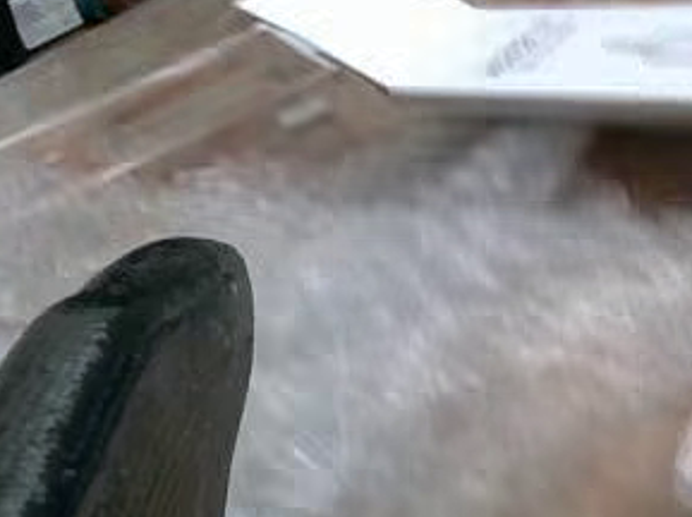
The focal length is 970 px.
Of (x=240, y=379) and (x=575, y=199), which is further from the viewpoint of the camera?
(x=575, y=199)

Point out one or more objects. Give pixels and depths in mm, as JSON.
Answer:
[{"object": "wrap", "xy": [379, 355], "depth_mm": 191}]

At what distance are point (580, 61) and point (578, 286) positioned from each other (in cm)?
8.1

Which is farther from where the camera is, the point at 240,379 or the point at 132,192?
the point at 132,192

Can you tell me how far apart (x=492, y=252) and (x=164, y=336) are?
143 millimetres

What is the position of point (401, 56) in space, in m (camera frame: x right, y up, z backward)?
(0.017, 0.058, -0.291)

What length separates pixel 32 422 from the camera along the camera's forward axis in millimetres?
64

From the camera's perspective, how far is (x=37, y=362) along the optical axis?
0.229ft

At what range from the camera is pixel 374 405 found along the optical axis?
0.590ft

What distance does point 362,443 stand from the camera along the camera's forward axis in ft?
0.569

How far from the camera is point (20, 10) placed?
1185mm

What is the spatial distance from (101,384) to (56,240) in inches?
10.22

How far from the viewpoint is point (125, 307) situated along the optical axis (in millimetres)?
76

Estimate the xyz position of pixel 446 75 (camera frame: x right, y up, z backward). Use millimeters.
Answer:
(28, 49, -268)

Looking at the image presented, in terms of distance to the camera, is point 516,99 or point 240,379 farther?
point 516,99

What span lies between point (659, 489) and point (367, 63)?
0.172 meters

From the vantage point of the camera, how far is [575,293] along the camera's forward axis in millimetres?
189

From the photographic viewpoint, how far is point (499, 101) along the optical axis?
0.249 meters
